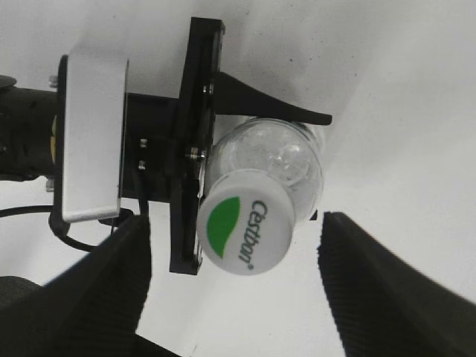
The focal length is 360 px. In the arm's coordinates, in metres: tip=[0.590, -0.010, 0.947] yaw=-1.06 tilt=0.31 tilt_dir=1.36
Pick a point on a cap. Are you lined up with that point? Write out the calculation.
Cap: at (245, 224)
Spot straight below the gripper: (236, 241)
Gap right in the picture ≈ 0.004 m
Gap up in the picture ≈ 0.009 m
Picture right, in the arm's axes = (cos(yaw), sin(yaw)) = (cos(-1.06), sin(-1.06)) = (0.489, -0.872)
Picture up, in the arm's axes = (-sin(yaw), cos(yaw)) = (0.872, 0.489)
Move = gap right × picture right + gap up × picture up = 0.004 × (0.489, -0.872) + 0.009 × (0.872, 0.489) = (0.010, 0.001) m
Goal = tip + move = (0.590, -0.010) + (0.010, 0.001) = (0.600, -0.009) m
Length of the move = √(0.010² + 0.001²) = 0.010 m
Lined up (within 0.02 m)? 0.010 < 0.02, so yes
